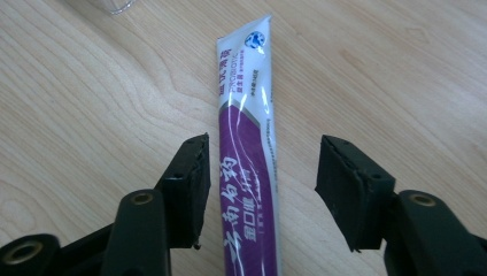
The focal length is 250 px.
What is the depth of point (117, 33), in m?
0.19
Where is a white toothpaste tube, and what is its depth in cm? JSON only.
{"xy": [247, 136], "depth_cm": 14.7}
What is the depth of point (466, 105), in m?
0.19
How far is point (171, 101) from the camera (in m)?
0.18
